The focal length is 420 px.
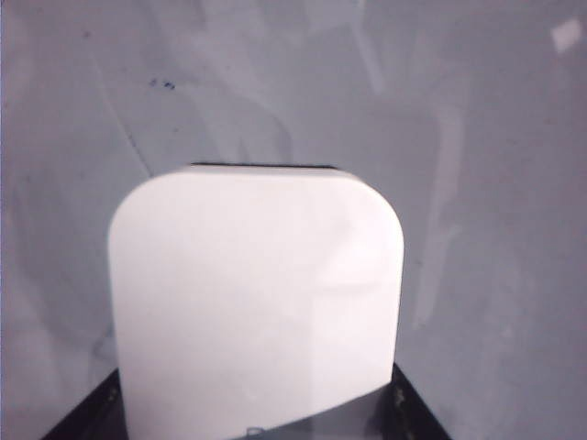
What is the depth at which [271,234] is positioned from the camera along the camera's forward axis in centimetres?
8.6

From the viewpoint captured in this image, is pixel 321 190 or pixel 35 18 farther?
pixel 35 18

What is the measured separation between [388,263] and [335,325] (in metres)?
0.018

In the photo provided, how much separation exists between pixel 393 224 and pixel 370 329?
0.023 m

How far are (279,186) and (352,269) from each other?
0.024 m

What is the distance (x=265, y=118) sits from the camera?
0.551 ft

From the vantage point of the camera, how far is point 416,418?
82 millimetres

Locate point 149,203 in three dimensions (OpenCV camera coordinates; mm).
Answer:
(-30, -3, 83)

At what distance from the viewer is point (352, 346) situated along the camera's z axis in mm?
90

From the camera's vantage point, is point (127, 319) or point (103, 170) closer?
point (127, 319)

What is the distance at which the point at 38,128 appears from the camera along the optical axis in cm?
18.4

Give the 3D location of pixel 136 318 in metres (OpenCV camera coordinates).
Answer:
(-0.034, 0.021, 0.088)

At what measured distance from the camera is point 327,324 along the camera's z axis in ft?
0.294

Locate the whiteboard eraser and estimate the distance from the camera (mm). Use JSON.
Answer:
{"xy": [258, 303], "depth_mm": 88}

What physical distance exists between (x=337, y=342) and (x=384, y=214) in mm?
29

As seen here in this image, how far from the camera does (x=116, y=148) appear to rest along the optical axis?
0.583 ft

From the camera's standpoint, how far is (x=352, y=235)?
0.287ft
